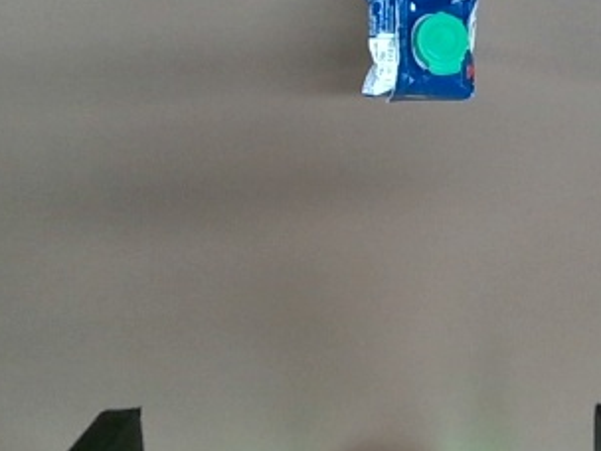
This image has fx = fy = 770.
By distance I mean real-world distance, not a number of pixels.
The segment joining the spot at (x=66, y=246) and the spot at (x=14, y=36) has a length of 7.6 inches.
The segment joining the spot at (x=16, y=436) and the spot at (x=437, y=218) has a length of 18.8 inches.
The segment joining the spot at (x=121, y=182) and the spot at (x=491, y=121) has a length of 13.0 inches.
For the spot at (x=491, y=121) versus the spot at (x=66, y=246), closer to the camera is the spot at (x=491, y=121).
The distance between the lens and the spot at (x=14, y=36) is 26.3 inches.
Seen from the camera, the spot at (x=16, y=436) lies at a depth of 32.8 inches.
